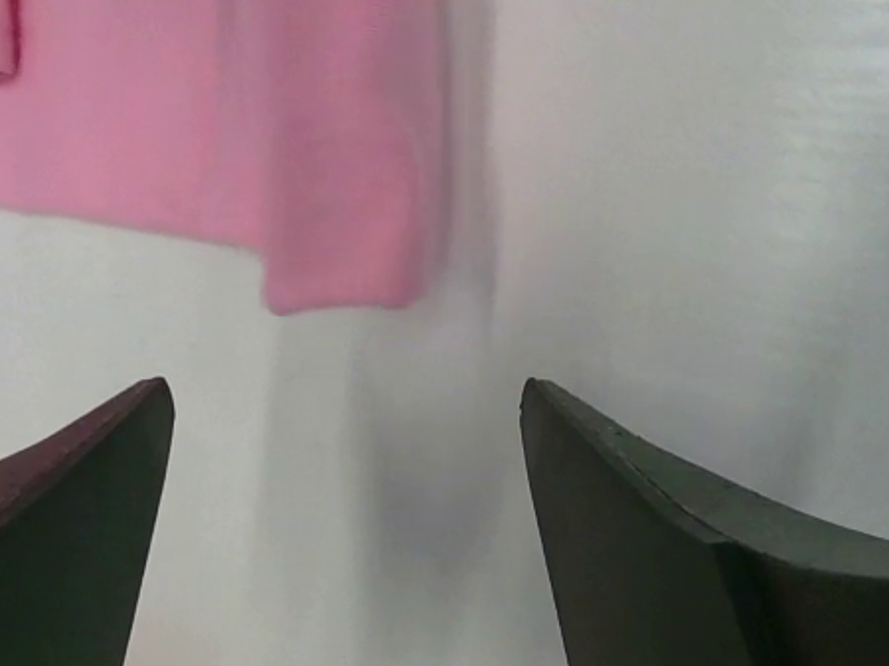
Does the pink fabric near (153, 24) appear on the left or right relative to the tool tip? Tell me briefly.
=> Confirmed: left.
What's the remaining forward stroke to the pink fabric, in centimetres? Answer in a sentence.
=> I'd say 13.1 cm.
